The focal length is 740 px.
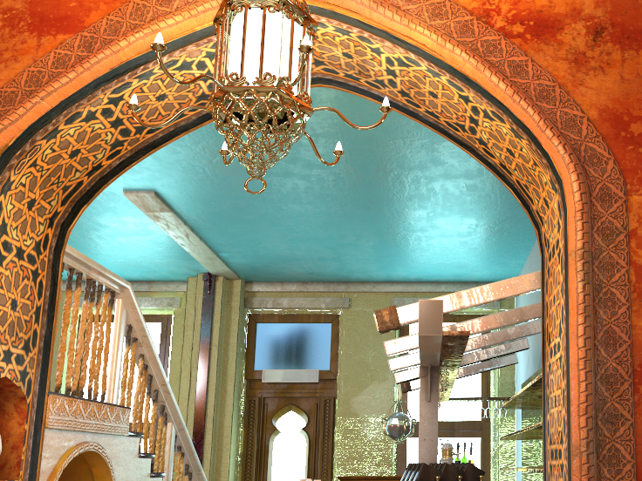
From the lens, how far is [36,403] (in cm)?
552

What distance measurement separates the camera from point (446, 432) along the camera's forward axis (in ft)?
38.1

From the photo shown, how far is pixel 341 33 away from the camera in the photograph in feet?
17.3

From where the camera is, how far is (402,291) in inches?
482

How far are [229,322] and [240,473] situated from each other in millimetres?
2435

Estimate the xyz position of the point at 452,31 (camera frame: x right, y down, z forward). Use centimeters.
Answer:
(81, -131, 481)

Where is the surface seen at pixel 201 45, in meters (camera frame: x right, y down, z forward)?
(-0.78, -1.26, 5.29)

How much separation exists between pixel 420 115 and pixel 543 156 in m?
1.37

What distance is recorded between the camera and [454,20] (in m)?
4.82

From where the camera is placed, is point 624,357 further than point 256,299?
No

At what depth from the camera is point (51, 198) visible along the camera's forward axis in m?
5.68

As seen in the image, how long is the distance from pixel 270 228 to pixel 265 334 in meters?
3.21

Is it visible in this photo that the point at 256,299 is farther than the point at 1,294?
Yes

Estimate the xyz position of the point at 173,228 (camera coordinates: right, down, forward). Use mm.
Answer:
(-1837, -120, 9948)

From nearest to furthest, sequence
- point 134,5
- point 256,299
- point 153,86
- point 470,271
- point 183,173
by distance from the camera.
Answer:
point 134,5
point 153,86
point 183,173
point 470,271
point 256,299

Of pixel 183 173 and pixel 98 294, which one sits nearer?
pixel 98 294

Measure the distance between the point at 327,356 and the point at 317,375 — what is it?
37cm

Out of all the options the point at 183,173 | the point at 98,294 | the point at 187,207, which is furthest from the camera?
the point at 187,207

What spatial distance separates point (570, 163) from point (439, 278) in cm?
768

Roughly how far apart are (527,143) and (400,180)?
3.30 m

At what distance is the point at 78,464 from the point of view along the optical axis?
21.8ft

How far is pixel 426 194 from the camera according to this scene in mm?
8419

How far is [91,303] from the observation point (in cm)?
668
